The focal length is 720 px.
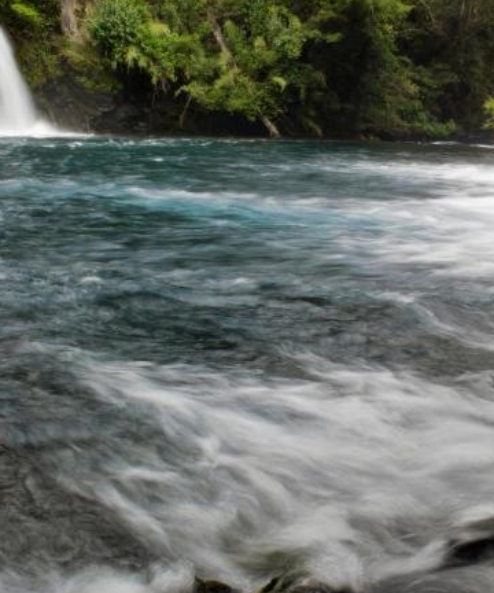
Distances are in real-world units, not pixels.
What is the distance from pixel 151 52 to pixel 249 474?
19587mm

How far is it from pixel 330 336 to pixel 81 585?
2.64 metres

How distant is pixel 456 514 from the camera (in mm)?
2778

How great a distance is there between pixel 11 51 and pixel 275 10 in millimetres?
7983

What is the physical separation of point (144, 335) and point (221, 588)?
98.7 inches

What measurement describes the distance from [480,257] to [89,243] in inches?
154

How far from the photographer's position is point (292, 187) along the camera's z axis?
12123 millimetres

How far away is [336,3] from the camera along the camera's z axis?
21.6 metres

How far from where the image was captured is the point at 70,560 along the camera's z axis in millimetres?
2489

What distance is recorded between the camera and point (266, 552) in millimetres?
2566

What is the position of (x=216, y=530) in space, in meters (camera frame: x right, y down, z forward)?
(-0.11, 0.87, 2.70)

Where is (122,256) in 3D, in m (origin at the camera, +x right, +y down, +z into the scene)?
(-1.18, -0.38, 6.89)

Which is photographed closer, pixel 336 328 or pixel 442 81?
pixel 336 328

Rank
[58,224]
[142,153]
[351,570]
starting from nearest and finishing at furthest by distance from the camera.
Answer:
[351,570] < [58,224] < [142,153]

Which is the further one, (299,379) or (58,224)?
(58,224)

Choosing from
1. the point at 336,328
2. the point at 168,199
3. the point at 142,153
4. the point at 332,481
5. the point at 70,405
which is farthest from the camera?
the point at 142,153

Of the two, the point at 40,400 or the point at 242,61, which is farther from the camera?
the point at 242,61

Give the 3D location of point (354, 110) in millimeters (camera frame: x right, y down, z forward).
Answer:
(3491, -6023, 23454)

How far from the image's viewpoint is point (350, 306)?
17.6 ft

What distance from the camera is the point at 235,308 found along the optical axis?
536 cm

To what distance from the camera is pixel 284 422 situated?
11.5ft

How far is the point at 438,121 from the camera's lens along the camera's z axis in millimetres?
25836

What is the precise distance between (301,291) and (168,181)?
693 cm
